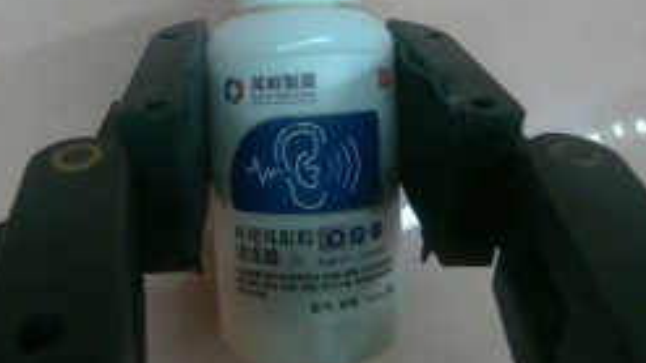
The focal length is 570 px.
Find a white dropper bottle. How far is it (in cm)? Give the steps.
Pixel: (302, 137)
Opposite edges: (211, 97), (391, 90)
Span in pixels = sqrt((391 - 211)^2 + (97 - 90)^2) = 180 px
Real span: about 2.5 cm
Distance = focal length * real span / span in pixels = 570 * 2.5 / 180 = 7.9 cm
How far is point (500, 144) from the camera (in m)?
0.068
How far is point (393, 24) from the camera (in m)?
0.087
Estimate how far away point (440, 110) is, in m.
0.071
